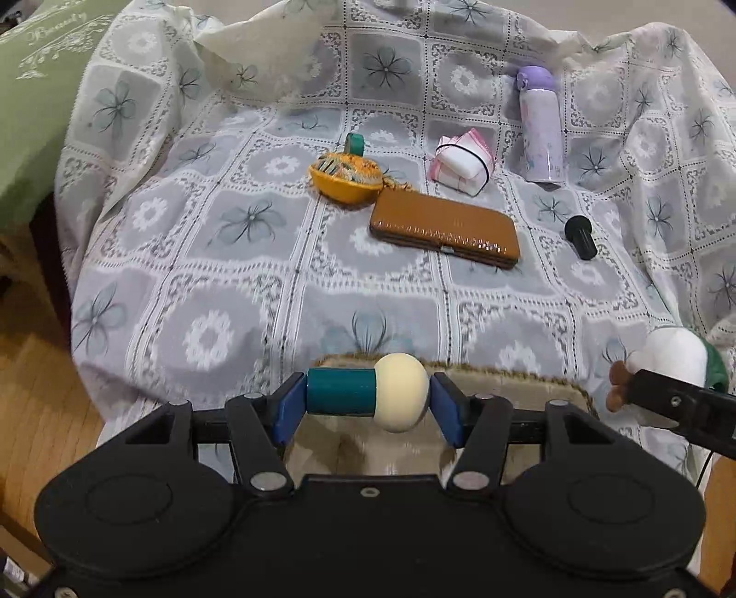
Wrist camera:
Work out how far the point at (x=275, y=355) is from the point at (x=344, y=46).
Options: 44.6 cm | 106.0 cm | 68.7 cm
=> 44.6 cm
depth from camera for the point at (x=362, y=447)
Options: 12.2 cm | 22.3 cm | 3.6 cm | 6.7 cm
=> 22.3 cm
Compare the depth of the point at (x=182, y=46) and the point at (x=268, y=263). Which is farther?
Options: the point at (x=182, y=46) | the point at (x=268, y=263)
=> the point at (x=182, y=46)
